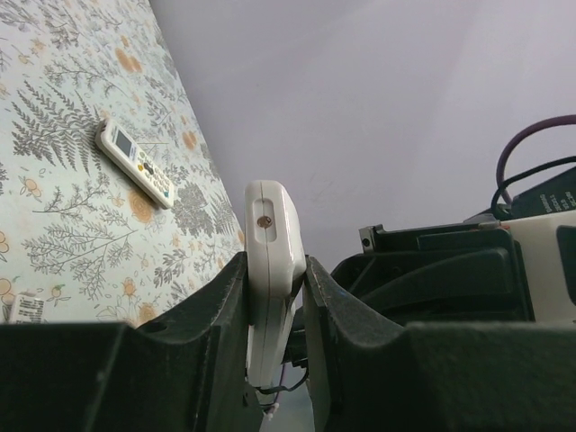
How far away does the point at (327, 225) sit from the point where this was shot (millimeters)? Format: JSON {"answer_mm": 836}
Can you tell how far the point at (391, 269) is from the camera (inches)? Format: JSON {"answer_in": 8.7}
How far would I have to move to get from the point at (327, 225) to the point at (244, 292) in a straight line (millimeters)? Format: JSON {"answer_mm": 732}
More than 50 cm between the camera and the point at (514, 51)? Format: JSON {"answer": true}
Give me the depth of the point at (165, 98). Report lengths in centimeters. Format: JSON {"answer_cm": 65.4}
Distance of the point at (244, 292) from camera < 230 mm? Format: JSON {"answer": true}
